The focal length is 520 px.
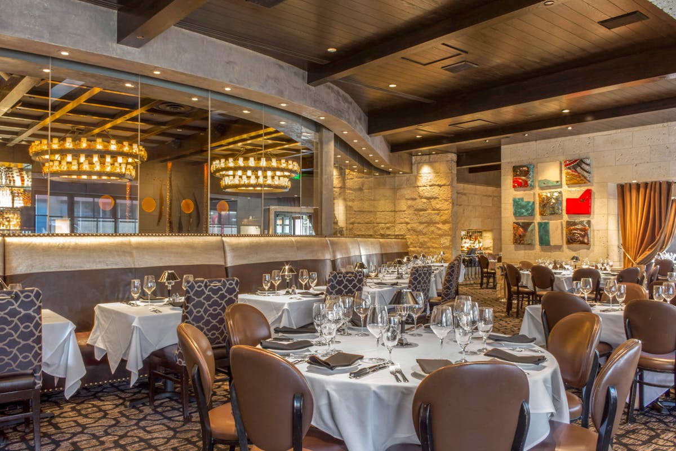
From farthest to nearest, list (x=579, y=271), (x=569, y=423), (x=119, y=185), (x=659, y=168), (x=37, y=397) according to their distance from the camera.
(x=659, y=168) → (x=579, y=271) → (x=119, y=185) → (x=37, y=397) → (x=569, y=423)

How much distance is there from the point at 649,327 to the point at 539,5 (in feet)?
9.61

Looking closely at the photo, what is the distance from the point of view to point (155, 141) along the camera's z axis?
6.62m

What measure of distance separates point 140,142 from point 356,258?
468cm

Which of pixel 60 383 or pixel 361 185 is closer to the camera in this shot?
pixel 60 383

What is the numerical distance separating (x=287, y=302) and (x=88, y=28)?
11.4ft

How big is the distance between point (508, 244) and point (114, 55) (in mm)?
9098

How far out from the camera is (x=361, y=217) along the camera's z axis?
1409 centimetres

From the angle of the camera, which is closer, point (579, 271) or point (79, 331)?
point (79, 331)

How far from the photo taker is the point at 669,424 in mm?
3840

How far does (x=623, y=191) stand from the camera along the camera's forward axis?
11.5m

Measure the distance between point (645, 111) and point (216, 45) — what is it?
7.20 m

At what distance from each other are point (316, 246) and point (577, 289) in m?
4.56

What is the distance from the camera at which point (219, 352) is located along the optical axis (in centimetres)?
413

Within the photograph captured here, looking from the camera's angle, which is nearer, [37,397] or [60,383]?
[37,397]

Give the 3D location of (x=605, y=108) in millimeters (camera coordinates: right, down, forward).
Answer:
(4756, -2075, 9195)

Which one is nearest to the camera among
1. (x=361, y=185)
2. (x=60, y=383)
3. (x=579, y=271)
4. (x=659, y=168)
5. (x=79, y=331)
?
(x=60, y=383)

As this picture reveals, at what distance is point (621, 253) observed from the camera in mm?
10797

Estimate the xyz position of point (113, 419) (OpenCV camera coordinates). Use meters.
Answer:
(-1.69, 1.46, 3.91)

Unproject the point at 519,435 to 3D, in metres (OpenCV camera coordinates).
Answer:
(0.61, 0.71, 1.75)

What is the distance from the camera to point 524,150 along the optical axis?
38.0ft

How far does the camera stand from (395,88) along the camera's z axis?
8.49 m

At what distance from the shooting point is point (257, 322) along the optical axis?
3271 millimetres
